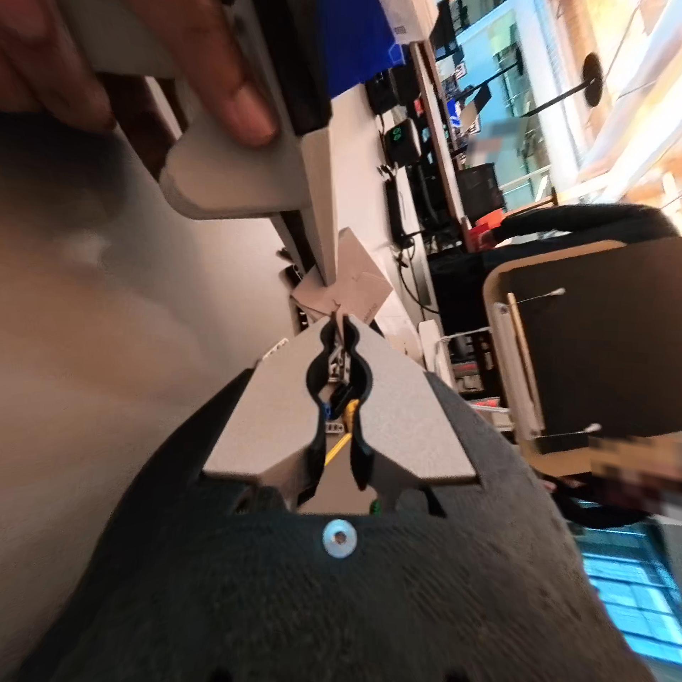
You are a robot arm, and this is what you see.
Camera-to-packet at pixel (354, 291) range? (Unit: inches) -> 6.1 inches
how far past the spot at (204, 253) is the spot at (656, 643), depth-wise
(Unit: inches) -> 167.6 inches
Under 40 inches from the camera, the spot at (479, 282)? (yes/no) -> no
Tell me how far into the scene the spot at (111, 324) sits, measured from the camera. (Unit: inches) -> 4.7 inches
